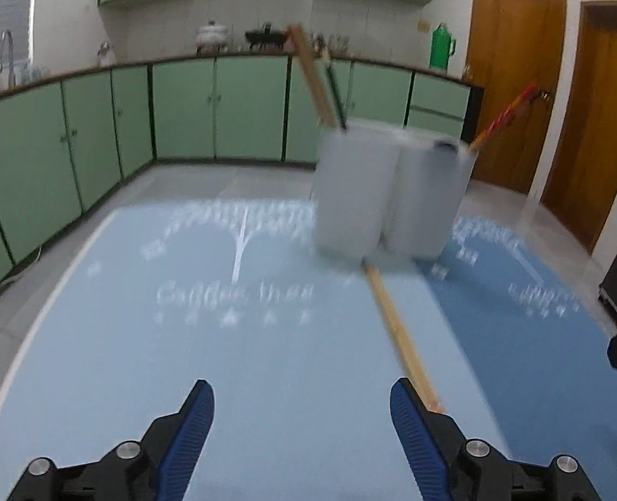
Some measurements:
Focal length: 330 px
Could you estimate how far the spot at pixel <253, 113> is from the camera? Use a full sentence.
The image puts the spot at pixel <253, 113> at a depth of 1.96 m.

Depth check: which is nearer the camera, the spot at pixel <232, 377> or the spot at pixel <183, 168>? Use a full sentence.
Comparing the spot at pixel <232, 377> with the spot at pixel <183, 168>, the nearer to the camera is the spot at pixel <232, 377>.

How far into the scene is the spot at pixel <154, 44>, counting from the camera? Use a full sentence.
The range from the camera to the spot at pixel <154, 44> is 2.14 m.

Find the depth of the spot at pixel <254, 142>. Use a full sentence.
The spot at pixel <254, 142> is at a depth of 2.06 m.

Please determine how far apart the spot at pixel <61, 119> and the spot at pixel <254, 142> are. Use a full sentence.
The distance separating the spot at pixel <61, 119> and the spot at pixel <254, 142> is roughly 1.22 m.

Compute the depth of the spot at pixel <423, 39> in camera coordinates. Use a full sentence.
The distance between the camera and the spot at pixel <423, 39> comes out to 2.02 m.

